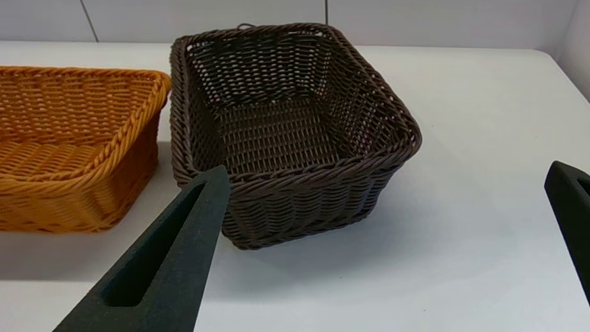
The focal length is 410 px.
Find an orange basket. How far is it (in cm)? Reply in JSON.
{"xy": [48, 130], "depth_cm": 47.9}
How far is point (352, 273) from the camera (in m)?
0.34
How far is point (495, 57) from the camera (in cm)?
69.8
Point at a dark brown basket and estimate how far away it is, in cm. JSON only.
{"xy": [289, 114], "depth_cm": 53.0}
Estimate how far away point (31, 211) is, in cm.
34.0
